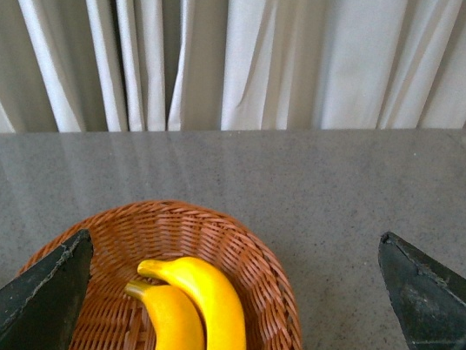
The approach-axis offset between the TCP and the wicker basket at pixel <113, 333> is 11.6 centimetres.
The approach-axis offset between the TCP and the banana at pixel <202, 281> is 14.0 centimetres.
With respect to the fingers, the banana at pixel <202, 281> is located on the left.
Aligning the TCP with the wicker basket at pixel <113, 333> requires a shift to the left.
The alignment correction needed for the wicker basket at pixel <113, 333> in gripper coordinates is 9.3 centimetres to the left and 22.0 centimetres down.
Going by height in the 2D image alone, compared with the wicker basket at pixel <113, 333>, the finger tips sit higher.
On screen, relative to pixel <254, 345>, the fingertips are higher.
